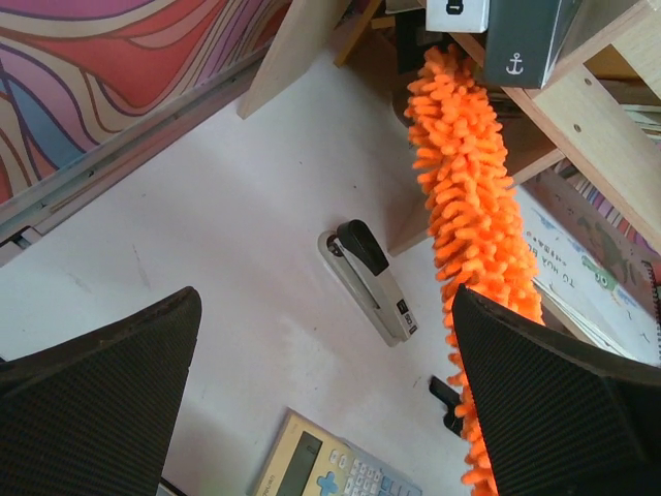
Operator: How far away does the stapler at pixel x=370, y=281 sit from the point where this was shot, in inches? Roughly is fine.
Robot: ~17 inches
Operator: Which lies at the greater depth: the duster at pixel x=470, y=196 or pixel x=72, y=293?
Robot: Pixel x=72, y=293
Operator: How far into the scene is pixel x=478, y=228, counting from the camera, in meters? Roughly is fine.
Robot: ~0.28 meters
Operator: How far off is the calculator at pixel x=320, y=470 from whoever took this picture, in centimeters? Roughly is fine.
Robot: ~36 centimeters
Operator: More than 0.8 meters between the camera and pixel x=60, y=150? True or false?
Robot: False
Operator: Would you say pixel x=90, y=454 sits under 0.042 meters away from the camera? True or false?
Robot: False
